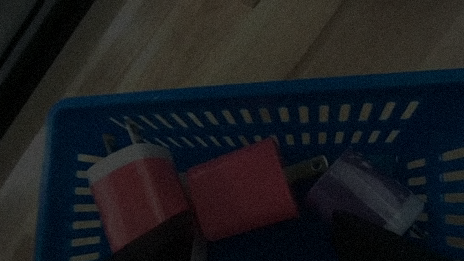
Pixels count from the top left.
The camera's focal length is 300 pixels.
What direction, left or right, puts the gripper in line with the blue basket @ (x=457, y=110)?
Right
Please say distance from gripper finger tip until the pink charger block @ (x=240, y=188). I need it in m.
0.016 m
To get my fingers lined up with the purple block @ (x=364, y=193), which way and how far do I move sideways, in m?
0.037 m to the right
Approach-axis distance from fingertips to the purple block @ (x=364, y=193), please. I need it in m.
0.006 m
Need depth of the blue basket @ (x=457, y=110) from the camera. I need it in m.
0.092 m
